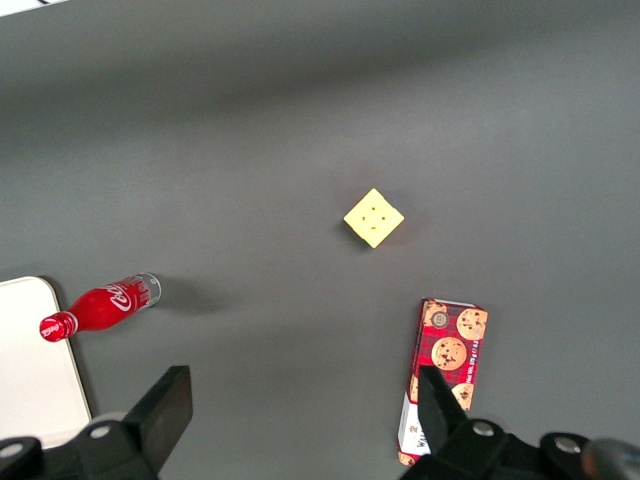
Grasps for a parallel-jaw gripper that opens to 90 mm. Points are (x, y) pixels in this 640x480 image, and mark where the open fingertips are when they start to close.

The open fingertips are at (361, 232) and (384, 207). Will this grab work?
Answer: No

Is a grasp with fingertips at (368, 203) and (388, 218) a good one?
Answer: No

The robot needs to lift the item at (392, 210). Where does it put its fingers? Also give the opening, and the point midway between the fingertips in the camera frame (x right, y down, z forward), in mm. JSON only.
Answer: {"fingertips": [[351, 199], [390, 237]], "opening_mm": 75, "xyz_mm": [64, -30, 529]}

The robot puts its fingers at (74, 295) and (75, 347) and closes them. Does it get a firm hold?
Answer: Yes

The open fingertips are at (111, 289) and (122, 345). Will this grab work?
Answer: No

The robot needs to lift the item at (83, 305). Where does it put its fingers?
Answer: [[68, 297], [87, 338]]

